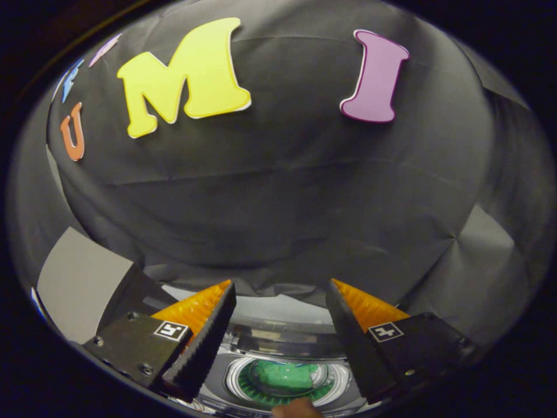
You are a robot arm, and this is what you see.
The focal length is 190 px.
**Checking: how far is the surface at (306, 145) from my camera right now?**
40 cm

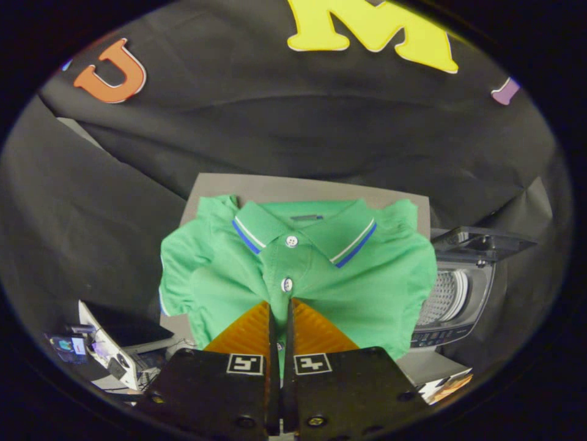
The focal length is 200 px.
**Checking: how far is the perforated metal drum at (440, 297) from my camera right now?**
38 cm

